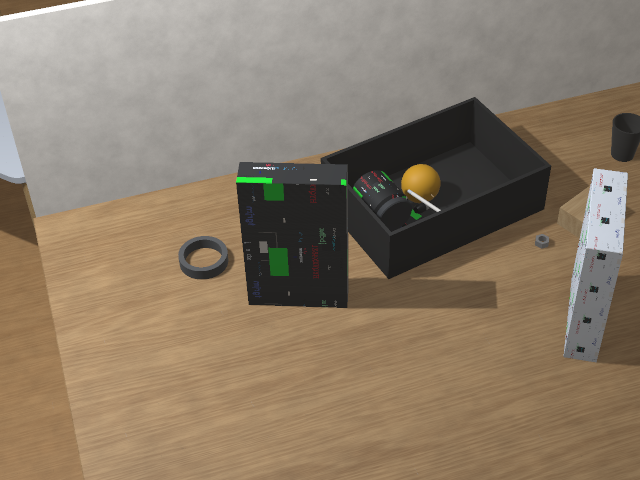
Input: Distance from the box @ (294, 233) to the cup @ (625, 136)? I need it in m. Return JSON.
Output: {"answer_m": 0.80}
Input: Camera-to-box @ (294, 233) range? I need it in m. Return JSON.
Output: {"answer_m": 2.00}
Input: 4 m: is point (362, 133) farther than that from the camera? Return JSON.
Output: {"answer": false}
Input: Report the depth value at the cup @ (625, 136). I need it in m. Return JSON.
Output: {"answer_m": 2.35}
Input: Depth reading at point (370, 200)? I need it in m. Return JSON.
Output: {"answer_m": 2.18}
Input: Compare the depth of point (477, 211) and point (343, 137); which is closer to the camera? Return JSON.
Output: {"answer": "point (477, 211)"}
